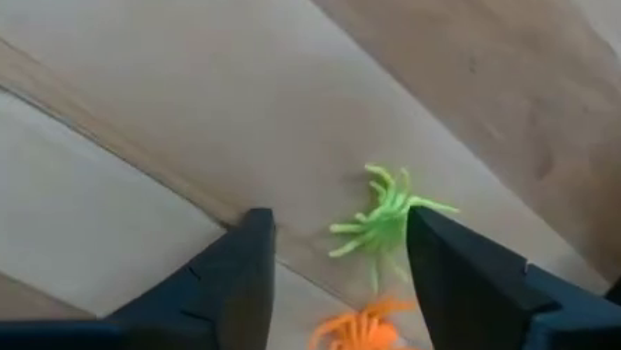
[request] Fingertips to the orange spider @ (361, 336): how far? Measure in cm. Leave out the unit.
[reply] 3.9
[request] From fingertips to the light green spider @ (386, 220), what's the distance? Measure in cm. Leave out the unit.
[reply] 1.3
